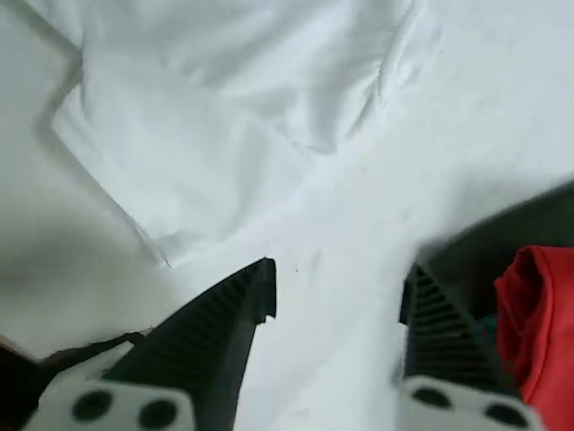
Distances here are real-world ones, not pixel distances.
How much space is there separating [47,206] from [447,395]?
0.765ft

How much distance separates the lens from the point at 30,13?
0.21m

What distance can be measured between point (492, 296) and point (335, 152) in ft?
0.43

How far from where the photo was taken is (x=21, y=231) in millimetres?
231

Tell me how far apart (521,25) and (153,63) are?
223mm

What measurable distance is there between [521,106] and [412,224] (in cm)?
10.2

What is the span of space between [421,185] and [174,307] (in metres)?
0.17

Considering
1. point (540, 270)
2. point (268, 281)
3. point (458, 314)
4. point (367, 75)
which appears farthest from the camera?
point (367, 75)

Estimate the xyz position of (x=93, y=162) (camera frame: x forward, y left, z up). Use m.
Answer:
(0.230, 0.115, 0.030)

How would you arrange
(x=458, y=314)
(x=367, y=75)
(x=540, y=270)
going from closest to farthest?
(x=458, y=314)
(x=540, y=270)
(x=367, y=75)

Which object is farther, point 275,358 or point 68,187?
point 275,358

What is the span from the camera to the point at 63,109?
0.22m

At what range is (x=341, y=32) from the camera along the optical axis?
23.7 cm

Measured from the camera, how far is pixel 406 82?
0.810 ft

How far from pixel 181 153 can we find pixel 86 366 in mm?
137

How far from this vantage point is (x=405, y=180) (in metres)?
0.26

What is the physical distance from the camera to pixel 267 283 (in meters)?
0.13

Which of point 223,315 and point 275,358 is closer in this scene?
point 223,315

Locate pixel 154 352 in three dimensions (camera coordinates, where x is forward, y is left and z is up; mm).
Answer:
(90, 31, -30)

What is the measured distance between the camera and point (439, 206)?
0.862 ft

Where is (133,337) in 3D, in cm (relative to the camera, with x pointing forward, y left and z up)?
(24.8, 9.9, -7.4)

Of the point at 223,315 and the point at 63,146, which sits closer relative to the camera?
the point at 223,315

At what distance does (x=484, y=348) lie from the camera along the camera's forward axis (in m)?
0.09
